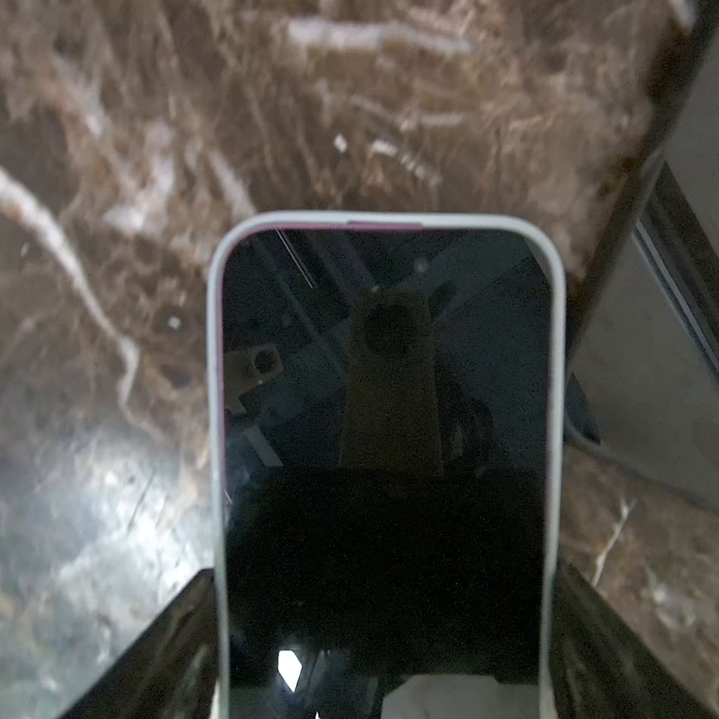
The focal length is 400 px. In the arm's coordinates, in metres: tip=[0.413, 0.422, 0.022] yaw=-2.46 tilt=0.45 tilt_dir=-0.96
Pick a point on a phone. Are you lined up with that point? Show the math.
Phone: pixel (366, 507)
Going straight down, the gripper lands at: (380, 586)
Offset right in the image ≈ -0.003 m
Offset up in the image ≈ 0.020 m
Image right, in the arm's axes = (cos(yaw), sin(yaw)) = (cos(-2.46), sin(-2.46)) = (-0.777, -0.630)
Image up, in the arm's axes = (-sin(yaw), cos(yaw)) = (0.630, -0.777)
Move = offset right * image right + offset up * image up = -0.003 * (-0.777, -0.630) + 0.020 * (0.630, -0.777) = (0.015, -0.014) m
Target = tip + move = (0.413, 0.422) + (0.015, -0.014) = (0.428, 0.408) m
Length of the move = sqrt(0.015^2 + (-0.014)^2) = 0.021 m
Lined up (within 0.02 m)? 0.021 >= 0.02, so no
